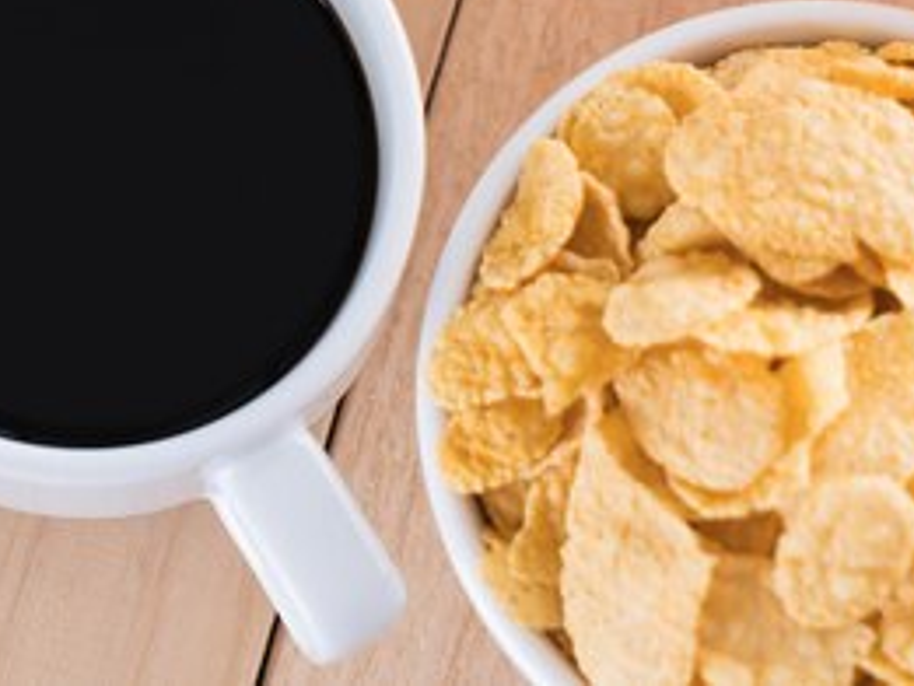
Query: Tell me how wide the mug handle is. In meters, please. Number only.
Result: 0.015
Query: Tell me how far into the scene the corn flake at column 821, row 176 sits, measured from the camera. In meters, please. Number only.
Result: 0.478
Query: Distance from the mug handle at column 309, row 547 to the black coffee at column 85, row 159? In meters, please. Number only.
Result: 0.060
